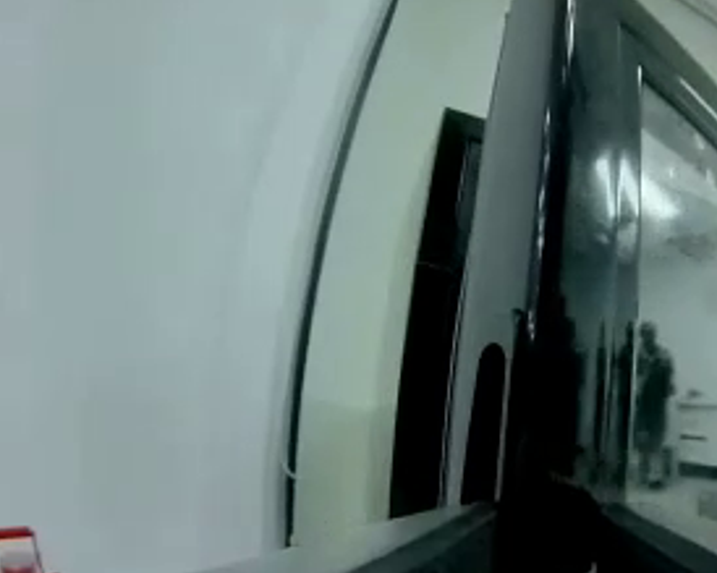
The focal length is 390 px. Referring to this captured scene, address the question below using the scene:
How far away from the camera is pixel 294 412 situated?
2.788 ft

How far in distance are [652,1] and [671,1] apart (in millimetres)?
137

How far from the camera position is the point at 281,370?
76.9cm

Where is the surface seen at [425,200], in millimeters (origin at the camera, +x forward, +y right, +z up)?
(950, 151, 209)

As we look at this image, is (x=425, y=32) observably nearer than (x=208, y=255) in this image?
No

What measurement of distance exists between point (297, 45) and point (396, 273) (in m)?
0.532

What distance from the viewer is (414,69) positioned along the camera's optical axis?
100.3cm

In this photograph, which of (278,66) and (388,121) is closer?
(278,66)

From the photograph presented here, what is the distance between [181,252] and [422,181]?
21.23 inches

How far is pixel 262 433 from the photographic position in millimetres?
725

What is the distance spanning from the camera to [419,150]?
0.971m

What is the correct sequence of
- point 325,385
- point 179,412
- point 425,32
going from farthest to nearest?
1. point 425,32
2. point 325,385
3. point 179,412

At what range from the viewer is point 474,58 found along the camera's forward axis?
102.0 centimetres

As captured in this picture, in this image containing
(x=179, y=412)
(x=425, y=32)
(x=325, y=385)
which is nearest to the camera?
(x=179, y=412)

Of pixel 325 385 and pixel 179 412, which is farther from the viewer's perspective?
pixel 325 385

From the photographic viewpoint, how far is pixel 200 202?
0.772 m

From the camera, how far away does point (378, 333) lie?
0.895 metres

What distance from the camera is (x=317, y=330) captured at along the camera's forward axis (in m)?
0.883

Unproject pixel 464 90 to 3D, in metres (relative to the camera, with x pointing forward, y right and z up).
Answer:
(1.004, 0.250, 0.537)

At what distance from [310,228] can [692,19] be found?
180.6 cm

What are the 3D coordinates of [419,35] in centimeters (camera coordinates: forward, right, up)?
(102.3, 11.9, 69.5)

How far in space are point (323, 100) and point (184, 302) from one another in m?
0.446

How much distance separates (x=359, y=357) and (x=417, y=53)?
0.800m
